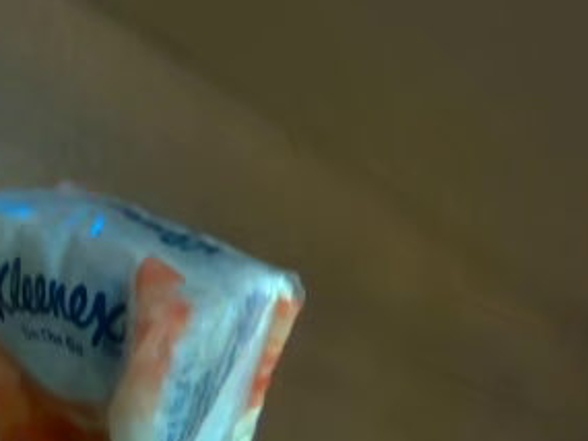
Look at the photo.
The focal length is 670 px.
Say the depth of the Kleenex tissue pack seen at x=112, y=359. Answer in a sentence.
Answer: Its depth is about 3.6 inches.
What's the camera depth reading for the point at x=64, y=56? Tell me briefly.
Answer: 16.5 inches.
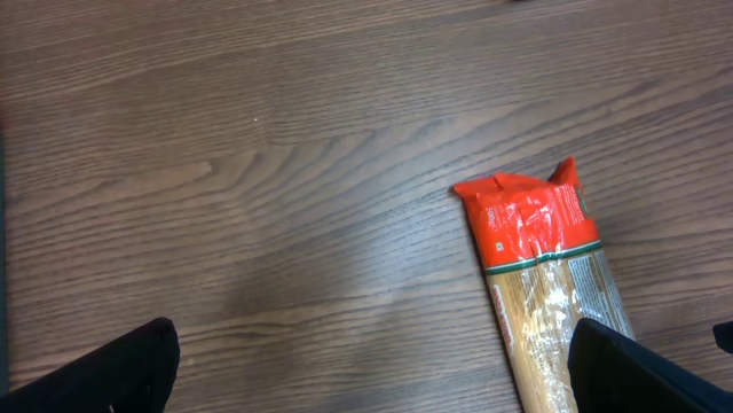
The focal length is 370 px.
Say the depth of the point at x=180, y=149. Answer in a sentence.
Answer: Its depth is about 11.6 inches.
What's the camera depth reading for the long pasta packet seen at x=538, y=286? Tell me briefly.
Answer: 9.8 inches.
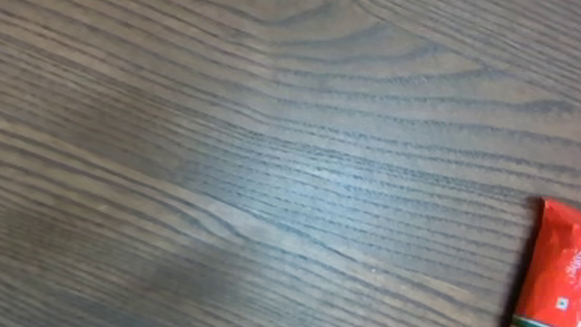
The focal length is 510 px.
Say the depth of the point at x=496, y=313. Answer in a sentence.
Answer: Its depth is about 11.2 inches.
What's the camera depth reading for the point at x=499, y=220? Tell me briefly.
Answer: 11.4 inches.
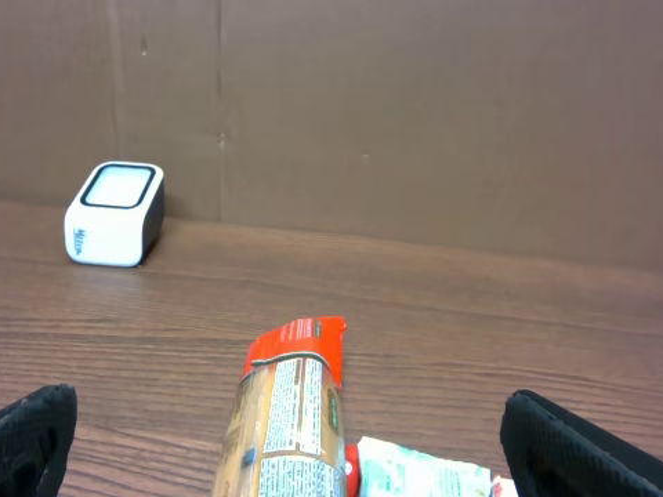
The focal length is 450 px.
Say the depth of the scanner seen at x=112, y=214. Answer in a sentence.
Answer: Its depth is about 18.5 inches.
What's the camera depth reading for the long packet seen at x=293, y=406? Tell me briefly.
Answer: 9.7 inches.
